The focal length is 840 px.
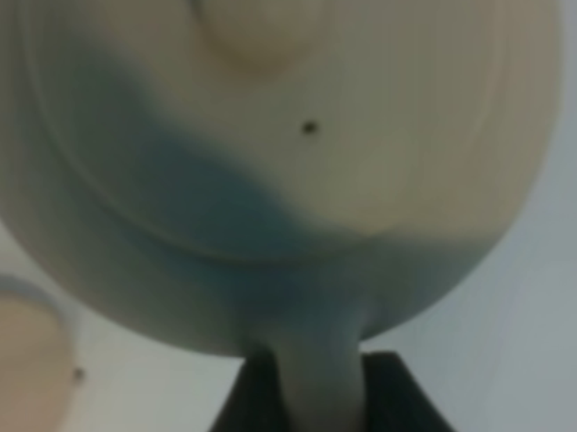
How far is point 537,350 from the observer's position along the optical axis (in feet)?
1.484

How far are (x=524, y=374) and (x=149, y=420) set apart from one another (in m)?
0.205

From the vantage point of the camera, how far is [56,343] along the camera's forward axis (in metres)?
0.294

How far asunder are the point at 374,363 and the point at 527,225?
34.2 cm

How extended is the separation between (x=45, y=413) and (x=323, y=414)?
22.4 centimetres

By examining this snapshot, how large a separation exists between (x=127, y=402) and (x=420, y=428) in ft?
0.921

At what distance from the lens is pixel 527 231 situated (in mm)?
437

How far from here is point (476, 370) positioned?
478mm

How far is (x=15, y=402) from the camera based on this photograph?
290mm

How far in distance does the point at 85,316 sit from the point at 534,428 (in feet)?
0.896

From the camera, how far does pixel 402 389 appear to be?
10.3cm

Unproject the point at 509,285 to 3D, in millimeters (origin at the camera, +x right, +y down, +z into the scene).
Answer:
(117, 37, 452)

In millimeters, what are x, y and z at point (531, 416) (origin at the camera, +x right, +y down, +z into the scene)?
(131, 108, 467)

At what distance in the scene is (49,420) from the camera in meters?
0.307

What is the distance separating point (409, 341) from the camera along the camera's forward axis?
0.500 metres

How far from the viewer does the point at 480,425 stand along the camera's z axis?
1.595 ft

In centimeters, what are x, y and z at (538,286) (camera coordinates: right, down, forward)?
(12.9, 3.6, 44.2)

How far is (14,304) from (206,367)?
5.49 inches
